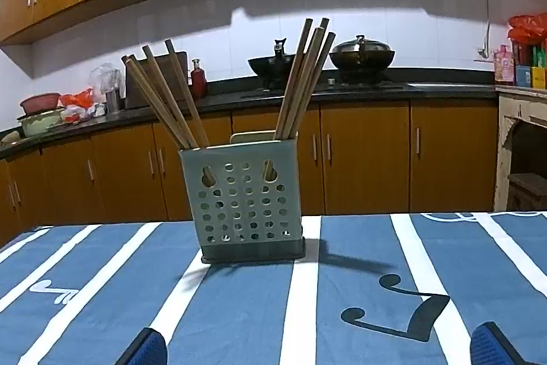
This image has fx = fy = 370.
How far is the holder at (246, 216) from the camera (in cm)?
44.1
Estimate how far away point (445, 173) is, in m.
1.583
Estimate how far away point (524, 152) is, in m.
1.462
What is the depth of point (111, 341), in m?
0.300
